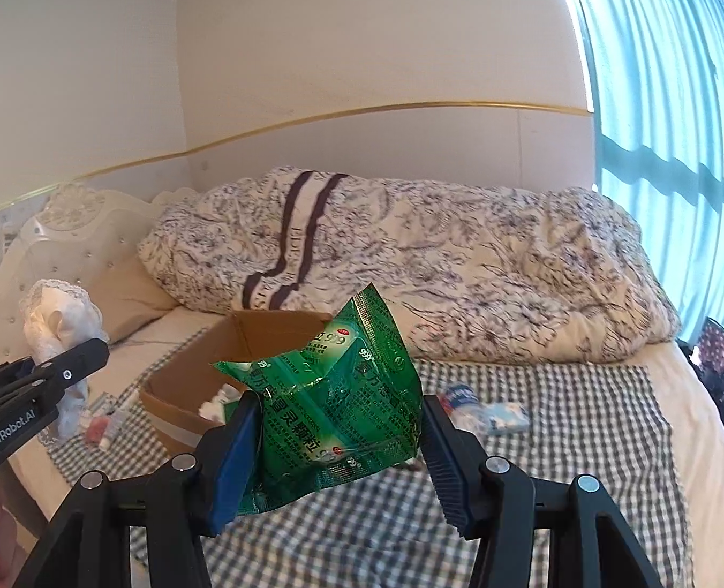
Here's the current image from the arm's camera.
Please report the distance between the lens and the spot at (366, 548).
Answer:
294mm
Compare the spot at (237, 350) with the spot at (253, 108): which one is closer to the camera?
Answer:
The spot at (237, 350)
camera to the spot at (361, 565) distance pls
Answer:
274mm
